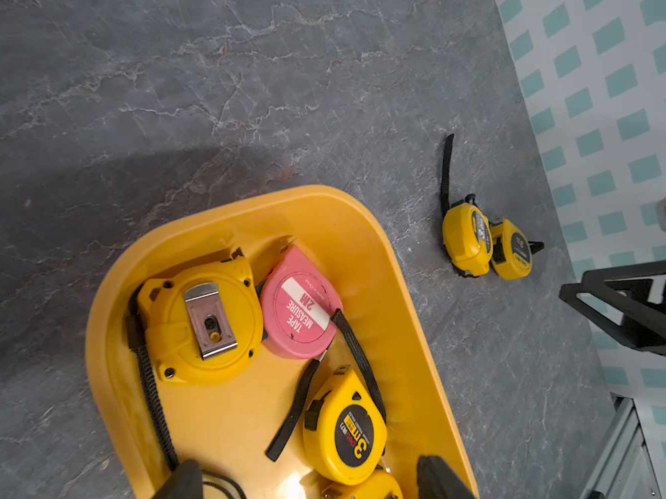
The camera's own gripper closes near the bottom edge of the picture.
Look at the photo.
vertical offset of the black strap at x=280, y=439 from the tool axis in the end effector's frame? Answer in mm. Shift 87 millimeters down.
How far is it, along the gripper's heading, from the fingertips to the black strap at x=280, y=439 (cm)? The black strap at x=280, y=439: 8.8 centimeters.
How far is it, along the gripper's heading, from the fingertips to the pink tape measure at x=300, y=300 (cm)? The pink tape measure at x=300, y=300: 12.5 centimeters.
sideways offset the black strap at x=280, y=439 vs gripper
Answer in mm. My estimate is 17 millimeters left.
